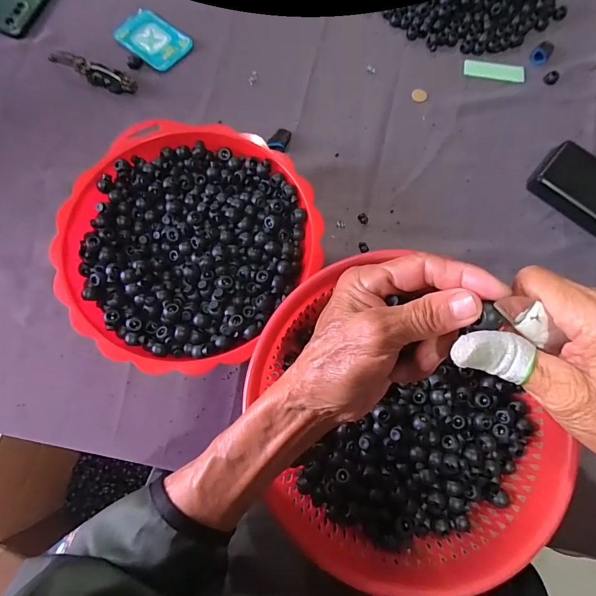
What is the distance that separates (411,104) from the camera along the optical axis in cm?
47.7

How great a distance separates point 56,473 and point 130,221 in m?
0.641

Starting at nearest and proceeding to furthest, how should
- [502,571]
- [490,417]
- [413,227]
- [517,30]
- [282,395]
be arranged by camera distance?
[282,395], [502,571], [490,417], [413,227], [517,30]

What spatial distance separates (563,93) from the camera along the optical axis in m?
0.483

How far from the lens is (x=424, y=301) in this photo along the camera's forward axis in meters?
0.189

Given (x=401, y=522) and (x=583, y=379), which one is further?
(x=401, y=522)

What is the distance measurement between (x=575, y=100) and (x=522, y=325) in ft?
1.572

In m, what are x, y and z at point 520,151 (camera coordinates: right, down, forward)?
(0.280, -0.185, 0.463)

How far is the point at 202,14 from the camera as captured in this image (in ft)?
1.640

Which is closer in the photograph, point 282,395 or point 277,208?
point 282,395

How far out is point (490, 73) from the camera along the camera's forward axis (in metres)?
0.491

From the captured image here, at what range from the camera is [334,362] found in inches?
7.52

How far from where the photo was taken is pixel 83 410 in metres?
0.375

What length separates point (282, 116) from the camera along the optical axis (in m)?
0.470

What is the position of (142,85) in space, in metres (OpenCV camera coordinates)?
(-0.202, -0.275, 0.472)

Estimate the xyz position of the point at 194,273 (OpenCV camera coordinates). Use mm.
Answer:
(-101, -24, 357)

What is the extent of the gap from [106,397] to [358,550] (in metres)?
0.277

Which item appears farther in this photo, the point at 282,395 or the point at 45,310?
the point at 45,310

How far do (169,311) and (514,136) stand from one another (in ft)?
1.540

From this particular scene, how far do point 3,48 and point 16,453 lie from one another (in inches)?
23.42

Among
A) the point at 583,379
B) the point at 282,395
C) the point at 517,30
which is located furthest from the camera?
the point at 517,30

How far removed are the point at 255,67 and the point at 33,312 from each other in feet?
1.326

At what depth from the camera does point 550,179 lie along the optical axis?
0.432m
